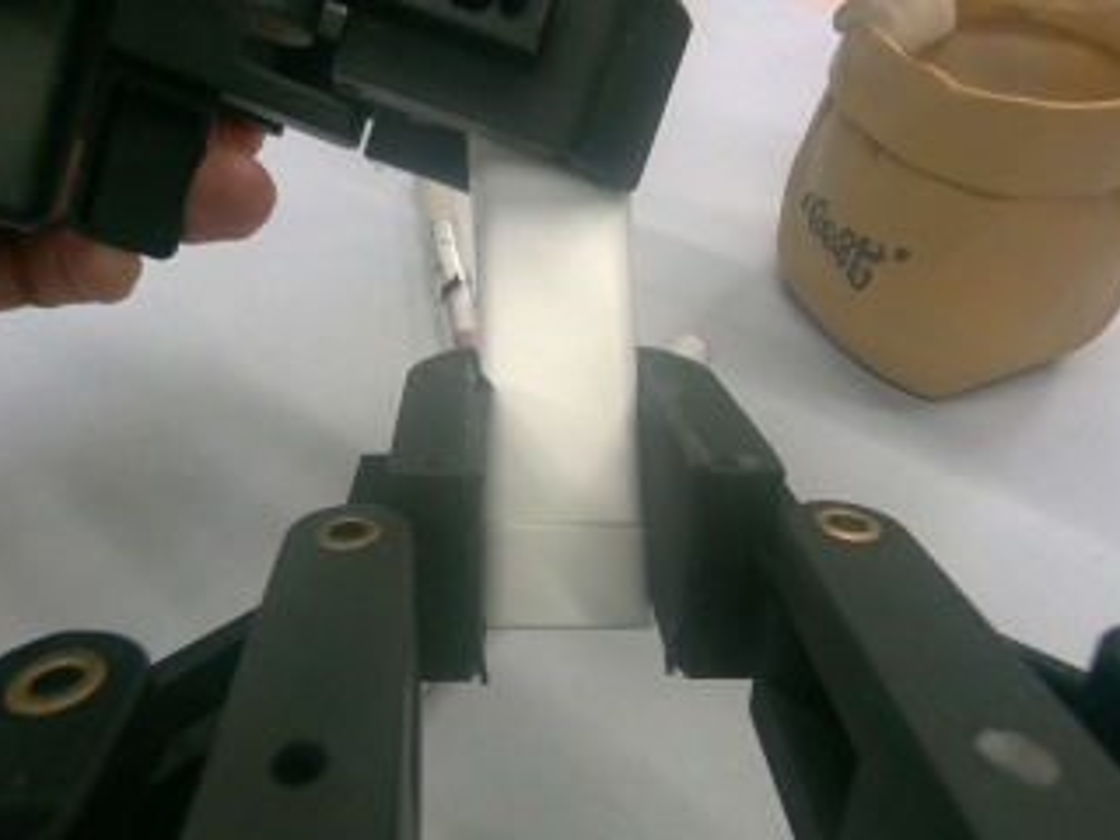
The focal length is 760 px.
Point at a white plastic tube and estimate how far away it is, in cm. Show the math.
Pixel: (565, 533)
Endpoints: (496, 385), (636, 380)
Size in pixels = sqrt((636 - 496)**2 + (385 - 380)**2) = 140 px
Physical size ~ 1.7 cm
Depth = focal length * physical size / size in pixels = 760 * 1.7 / 140 = 9.2 cm
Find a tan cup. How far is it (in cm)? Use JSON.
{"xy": [1009, 148], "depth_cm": 14.1}
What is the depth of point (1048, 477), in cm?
17.2
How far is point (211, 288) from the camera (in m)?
0.255
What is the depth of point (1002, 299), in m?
0.164
